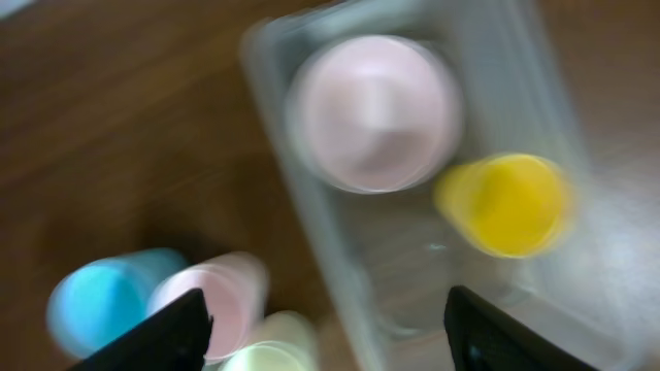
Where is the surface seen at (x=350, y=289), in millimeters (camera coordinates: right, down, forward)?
(18, 103, 336)

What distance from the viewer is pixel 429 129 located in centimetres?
26.2

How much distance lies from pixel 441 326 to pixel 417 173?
0.172 m

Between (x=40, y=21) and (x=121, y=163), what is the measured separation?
16.4 cm

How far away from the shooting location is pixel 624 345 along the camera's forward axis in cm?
32.8

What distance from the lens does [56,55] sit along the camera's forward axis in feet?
1.104

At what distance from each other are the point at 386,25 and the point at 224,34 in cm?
15.8

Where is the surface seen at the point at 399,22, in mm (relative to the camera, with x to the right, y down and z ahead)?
(65, -158, 320)

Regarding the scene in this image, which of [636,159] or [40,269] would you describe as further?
[40,269]

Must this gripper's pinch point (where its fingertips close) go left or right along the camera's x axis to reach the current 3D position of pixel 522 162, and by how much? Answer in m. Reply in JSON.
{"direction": "right", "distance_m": 0.130}

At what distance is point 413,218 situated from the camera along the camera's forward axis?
1.083 feet

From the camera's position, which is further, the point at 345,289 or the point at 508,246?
the point at 345,289

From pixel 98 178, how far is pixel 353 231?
0.267 metres

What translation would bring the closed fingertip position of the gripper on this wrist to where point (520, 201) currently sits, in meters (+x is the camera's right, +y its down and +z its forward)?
(0.131, -0.023, 0.135)

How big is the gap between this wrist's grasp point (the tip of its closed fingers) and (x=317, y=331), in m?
0.271

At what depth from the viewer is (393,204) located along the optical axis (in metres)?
0.330

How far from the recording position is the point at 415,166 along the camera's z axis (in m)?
0.264

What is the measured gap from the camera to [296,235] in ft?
1.101

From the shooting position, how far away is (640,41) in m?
0.312

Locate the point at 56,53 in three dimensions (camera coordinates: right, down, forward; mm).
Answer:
(-280, -136, 336)

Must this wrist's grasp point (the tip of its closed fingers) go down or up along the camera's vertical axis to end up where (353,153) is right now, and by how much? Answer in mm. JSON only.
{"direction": "up", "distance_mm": 61}

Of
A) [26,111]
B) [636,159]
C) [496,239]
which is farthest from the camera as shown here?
[26,111]

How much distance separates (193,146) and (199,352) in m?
0.280

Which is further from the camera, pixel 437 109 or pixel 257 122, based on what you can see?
pixel 257 122

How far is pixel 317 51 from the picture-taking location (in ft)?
1.057

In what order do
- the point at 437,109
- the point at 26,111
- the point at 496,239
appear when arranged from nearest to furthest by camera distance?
the point at 496,239 < the point at 437,109 < the point at 26,111

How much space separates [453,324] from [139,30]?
0.382m
